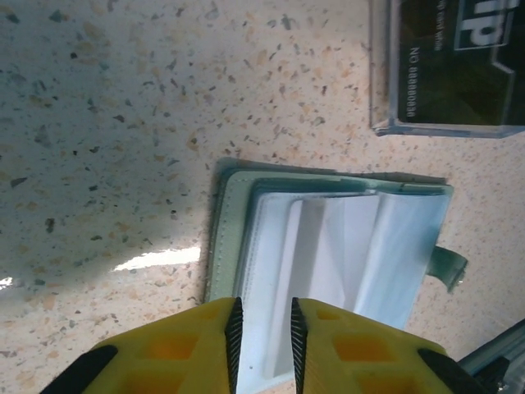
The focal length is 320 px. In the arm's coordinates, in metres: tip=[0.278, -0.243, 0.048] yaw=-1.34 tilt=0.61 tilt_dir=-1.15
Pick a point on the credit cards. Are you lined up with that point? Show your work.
Credit cards: pixel (458, 66)
Going straight down, the gripper lands at: (216, 262)
Error right in the image ≈ 0.088 m
Error up in the image ≈ 0.068 m
Image right, in the arm's axes = (cos(yaw), sin(yaw)) = (cos(-1.34), sin(-1.34)) = (0.229, -0.973)
Image up, in the arm's axes = (-sin(yaw), cos(yaw)) = (0.973, 0.229)
Move = error right × image right + error up × image up = 0.088 × (0.229, -0.973) + 0.068 × (0.973, 0.229) = (0.086, -0.070) m
Goal = tip + move = (0.278, -0.243) + (0.086, -0.070) = (0.364, -0.313) m
Distance to move = √(0.086² + (-0.070)²) = 0.111 m
Lined up (within 0.02 m)? 0.111 ≥ 0.02, so no
